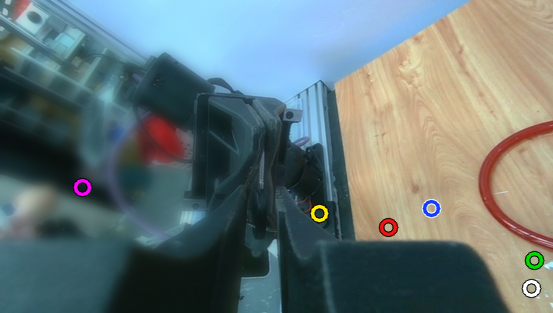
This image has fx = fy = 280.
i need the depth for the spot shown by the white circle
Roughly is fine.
12 in
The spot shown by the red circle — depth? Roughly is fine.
18 in
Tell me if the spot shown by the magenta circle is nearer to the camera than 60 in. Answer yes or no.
no
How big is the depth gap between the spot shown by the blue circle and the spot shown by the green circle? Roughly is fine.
4 in
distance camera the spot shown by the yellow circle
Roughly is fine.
21 in
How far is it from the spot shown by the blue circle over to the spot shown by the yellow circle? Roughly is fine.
8 in
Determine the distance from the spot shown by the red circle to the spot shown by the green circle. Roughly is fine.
7 in
